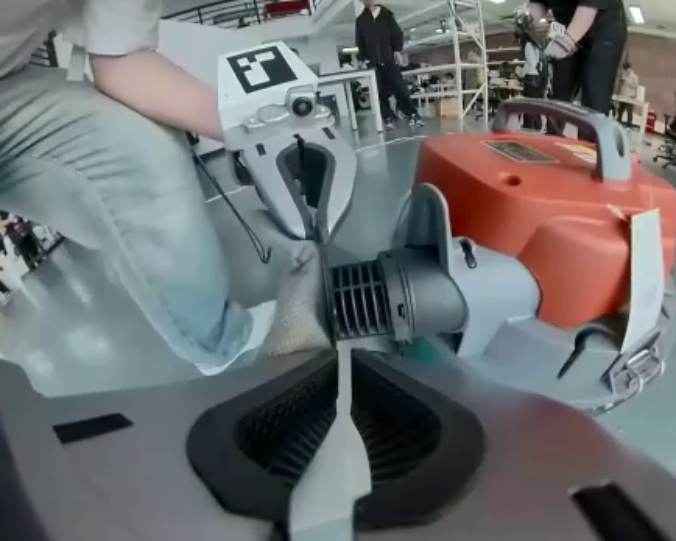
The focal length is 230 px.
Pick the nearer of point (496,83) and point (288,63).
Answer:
point (288,63)
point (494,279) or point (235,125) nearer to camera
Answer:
point (494,279)
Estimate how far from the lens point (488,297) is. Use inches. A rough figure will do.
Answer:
5
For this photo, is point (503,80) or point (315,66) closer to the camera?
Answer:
point (315,66)
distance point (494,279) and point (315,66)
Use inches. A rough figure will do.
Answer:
122
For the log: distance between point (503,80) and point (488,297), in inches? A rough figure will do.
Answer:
183
